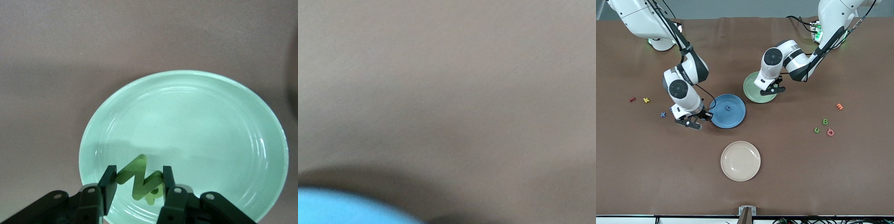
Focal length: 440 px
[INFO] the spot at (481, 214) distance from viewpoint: 8.4 inches
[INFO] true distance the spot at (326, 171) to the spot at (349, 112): 1.2 inches
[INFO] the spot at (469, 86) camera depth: 8.0 inches
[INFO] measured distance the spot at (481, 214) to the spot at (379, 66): 3.3 inches
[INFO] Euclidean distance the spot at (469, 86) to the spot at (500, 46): 0.9 inches
